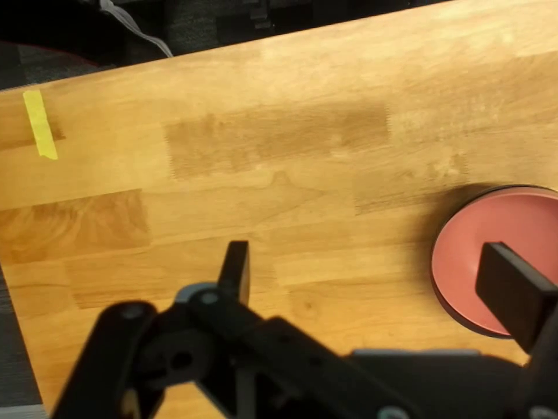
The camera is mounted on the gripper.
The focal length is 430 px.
- the point at (471, 51) depth estimate (mm): 477
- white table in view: No
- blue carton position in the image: Can't see any blue carton
- the yellow tape strip z distance from camera (mm): 564
